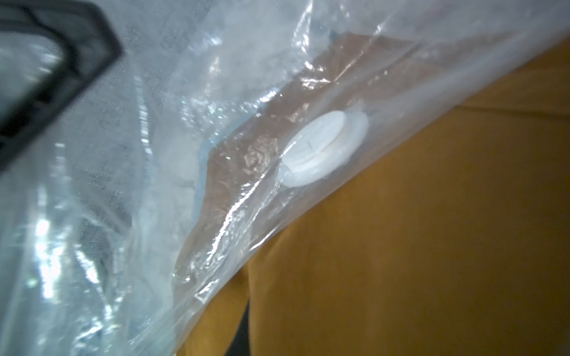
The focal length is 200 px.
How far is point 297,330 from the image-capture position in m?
0.064

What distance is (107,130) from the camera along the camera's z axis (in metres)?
0.444

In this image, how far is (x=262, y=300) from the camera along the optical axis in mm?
82
